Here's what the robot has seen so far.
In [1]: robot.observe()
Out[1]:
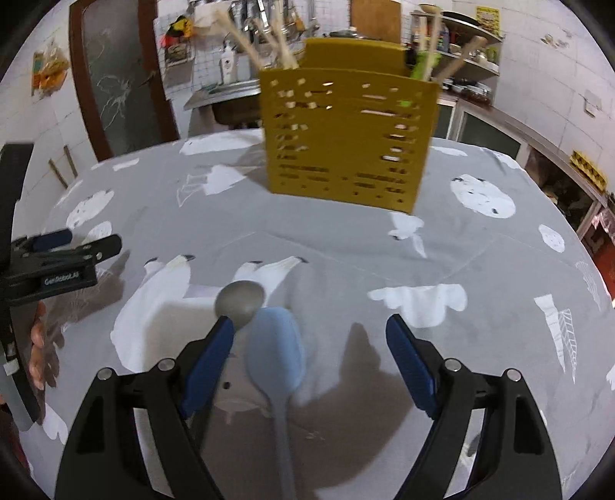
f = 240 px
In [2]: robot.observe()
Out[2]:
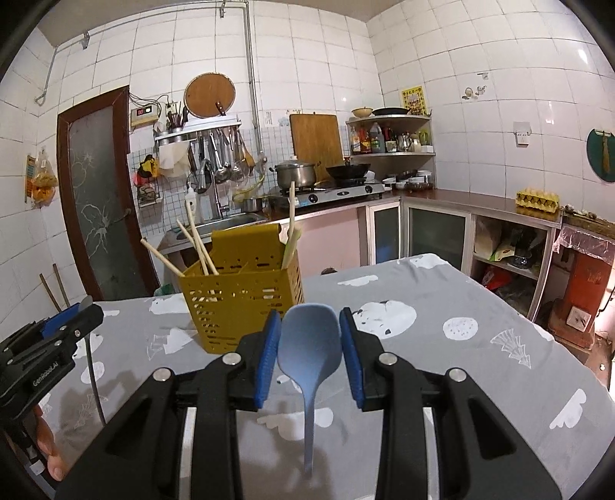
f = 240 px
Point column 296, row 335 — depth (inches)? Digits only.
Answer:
4.3
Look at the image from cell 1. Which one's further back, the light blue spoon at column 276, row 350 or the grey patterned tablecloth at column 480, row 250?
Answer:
grey patterned tablecloth
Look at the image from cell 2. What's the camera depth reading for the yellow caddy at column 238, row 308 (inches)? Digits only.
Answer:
10.9
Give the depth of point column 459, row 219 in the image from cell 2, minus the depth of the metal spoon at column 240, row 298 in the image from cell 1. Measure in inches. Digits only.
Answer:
39.5
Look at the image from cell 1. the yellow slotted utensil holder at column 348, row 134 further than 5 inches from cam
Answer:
Yes
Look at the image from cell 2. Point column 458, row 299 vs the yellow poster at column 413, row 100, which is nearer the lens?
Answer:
point column 458, row 299
